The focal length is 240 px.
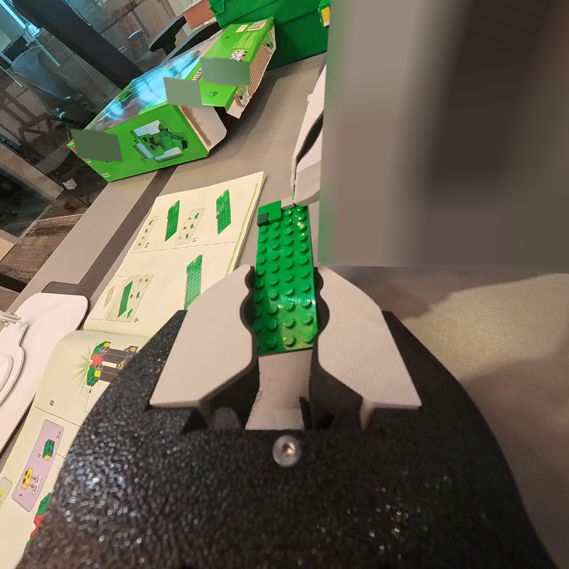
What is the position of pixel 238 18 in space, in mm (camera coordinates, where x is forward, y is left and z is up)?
(382, 73, 425)

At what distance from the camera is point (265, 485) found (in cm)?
4.5

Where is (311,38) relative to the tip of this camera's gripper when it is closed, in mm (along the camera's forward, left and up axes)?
(227, -41, 373)

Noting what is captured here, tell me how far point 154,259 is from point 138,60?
4027 millimetres

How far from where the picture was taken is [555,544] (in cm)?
8.8

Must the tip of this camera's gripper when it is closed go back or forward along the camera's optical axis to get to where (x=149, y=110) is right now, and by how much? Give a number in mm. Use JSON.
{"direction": "forward", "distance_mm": 173}

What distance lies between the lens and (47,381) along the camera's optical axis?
22.4cm

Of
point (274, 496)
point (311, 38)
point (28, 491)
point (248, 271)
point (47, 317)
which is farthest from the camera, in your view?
point (311, 38)

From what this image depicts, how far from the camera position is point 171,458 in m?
0.048

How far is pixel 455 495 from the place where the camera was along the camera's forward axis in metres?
0.044

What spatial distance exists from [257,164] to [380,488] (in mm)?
316

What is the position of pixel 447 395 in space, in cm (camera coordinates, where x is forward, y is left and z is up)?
(6.4, -4.4, -3.0)

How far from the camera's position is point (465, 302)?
0.139 m

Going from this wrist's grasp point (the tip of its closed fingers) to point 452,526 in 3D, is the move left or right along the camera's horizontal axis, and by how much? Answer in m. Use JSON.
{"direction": "right", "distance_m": 0.028}

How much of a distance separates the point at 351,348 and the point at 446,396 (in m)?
0.027

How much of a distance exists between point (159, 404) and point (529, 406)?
0.153 m

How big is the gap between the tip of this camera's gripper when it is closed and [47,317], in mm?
336

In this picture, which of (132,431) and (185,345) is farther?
(185,345)

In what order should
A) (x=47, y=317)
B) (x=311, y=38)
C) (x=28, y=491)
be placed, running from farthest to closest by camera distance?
1. (x=311, y=38)
2. (x=47, y=317)
3. (x=28, y=491)

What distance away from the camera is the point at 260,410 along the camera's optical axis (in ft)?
0.497

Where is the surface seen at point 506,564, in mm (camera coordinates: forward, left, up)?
(37, -34, -43)

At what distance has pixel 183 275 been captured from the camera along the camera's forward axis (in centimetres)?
24.1

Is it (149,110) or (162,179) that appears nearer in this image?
(149,110)

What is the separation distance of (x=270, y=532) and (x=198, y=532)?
0.012m

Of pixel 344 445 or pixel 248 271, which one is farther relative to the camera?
pixel 248 271

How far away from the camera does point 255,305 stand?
0.379 feet

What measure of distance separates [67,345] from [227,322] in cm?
24.3
